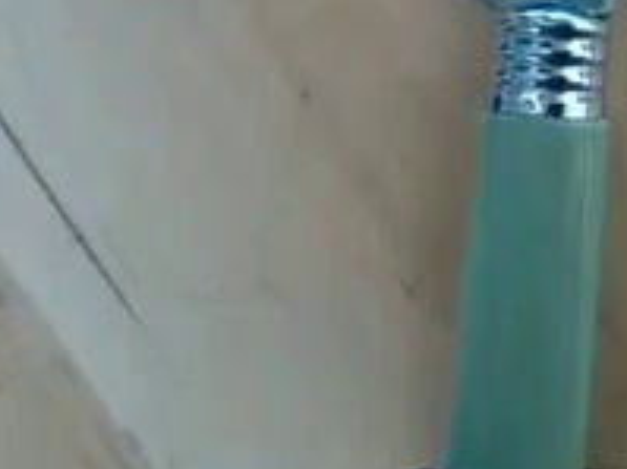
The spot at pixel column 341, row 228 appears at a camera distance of 104 mm.
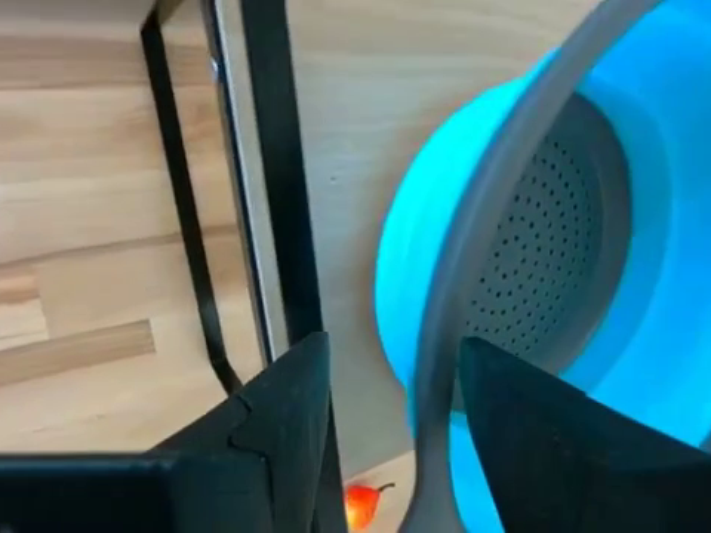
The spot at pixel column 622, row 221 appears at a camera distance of 221 mm.
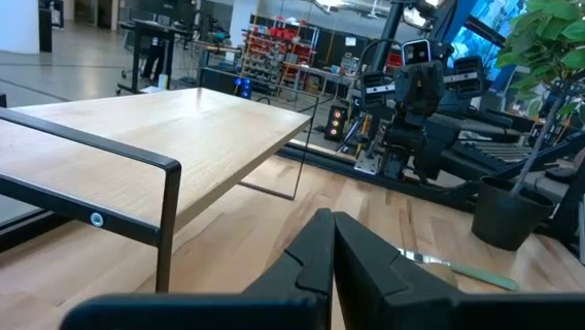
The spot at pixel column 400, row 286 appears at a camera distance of 60 mm.
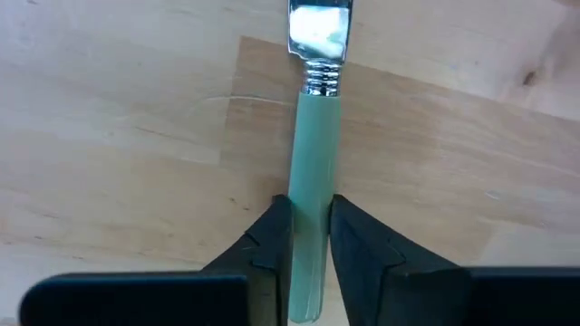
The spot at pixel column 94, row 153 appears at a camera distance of 84 mm.
